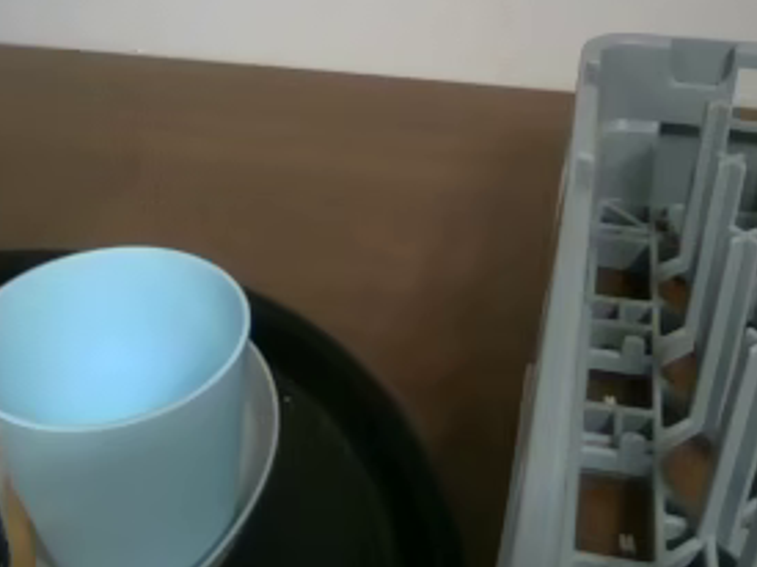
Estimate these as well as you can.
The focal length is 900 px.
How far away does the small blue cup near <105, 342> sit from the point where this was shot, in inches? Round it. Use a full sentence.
From the lens, the small blue cup near <105, 342> is about 11 in away.
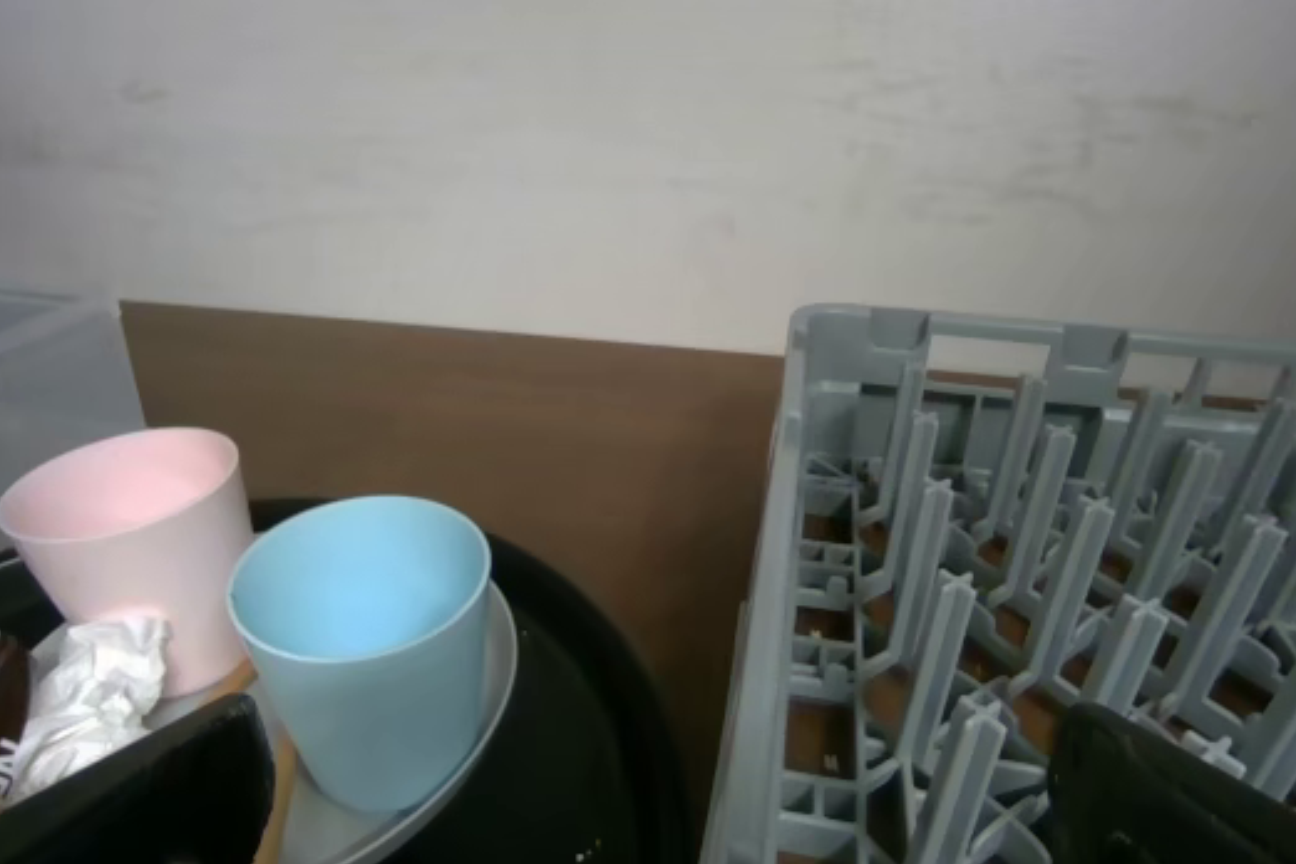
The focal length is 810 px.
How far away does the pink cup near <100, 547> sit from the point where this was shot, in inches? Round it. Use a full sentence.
From the lens, the pink cup near <100, 547> is about 10 in away.
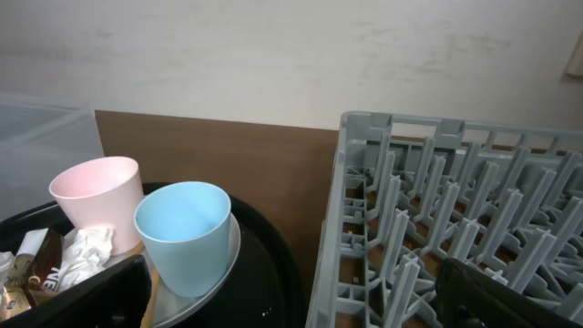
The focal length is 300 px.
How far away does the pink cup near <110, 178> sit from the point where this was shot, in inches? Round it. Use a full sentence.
From the lens, the pink cup near <110, 178> is about 12 in away.
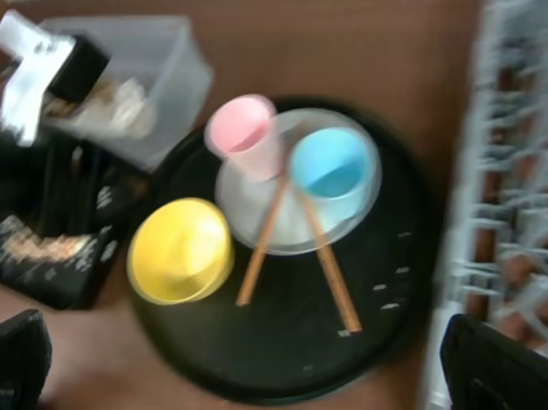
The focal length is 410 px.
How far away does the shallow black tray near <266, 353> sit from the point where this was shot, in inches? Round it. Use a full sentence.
From the lens, the shallow black tray near <266, 353> is about 16 in away.
